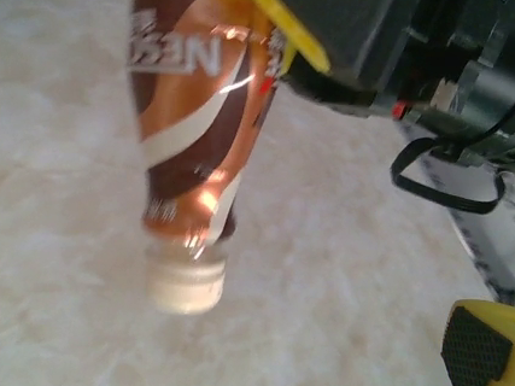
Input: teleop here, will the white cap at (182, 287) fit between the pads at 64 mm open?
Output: Yes
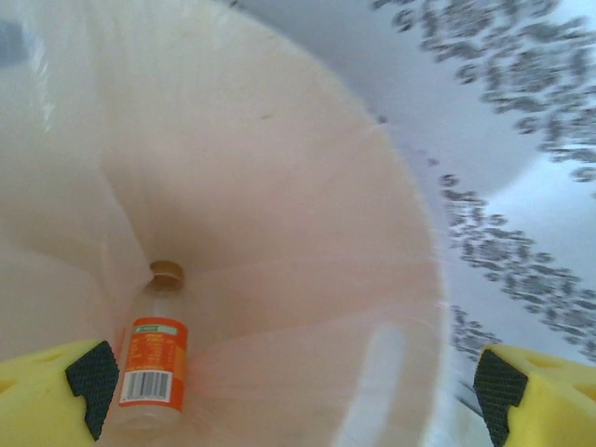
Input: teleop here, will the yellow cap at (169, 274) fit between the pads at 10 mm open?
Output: No
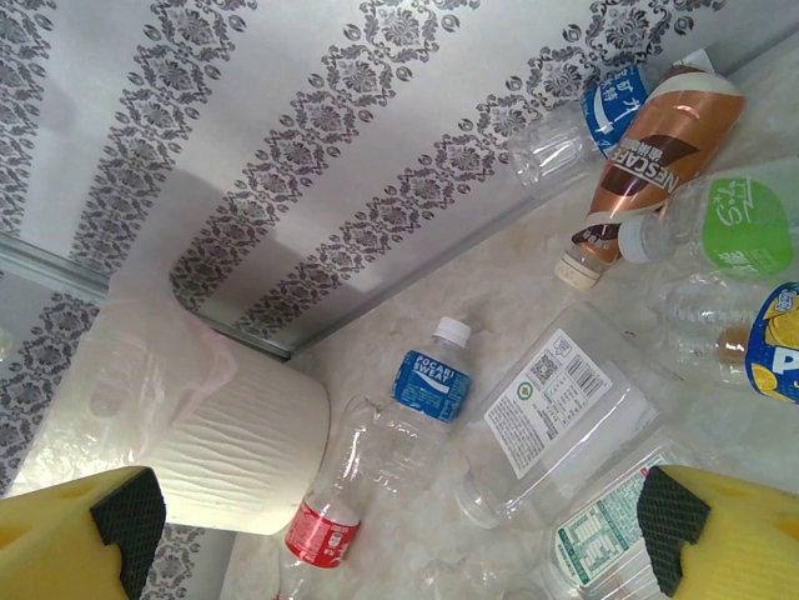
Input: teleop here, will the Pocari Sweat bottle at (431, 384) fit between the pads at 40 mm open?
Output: No
